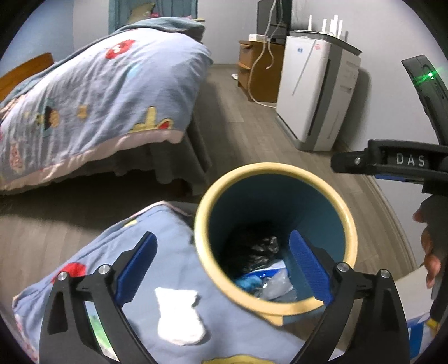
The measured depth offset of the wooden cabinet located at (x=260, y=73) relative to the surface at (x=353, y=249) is 33.2 in.
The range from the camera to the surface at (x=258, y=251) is 15.5 in.
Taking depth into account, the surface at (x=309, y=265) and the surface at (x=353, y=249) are 7.9 in apart.
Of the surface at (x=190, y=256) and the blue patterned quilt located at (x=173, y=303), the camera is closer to the blue patterned quilt located at (x=173, y=303).
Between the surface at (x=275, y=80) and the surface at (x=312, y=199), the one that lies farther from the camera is the surface at (x=275, y=80).
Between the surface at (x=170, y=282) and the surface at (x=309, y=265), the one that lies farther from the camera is the surface at (x=170, y=282).
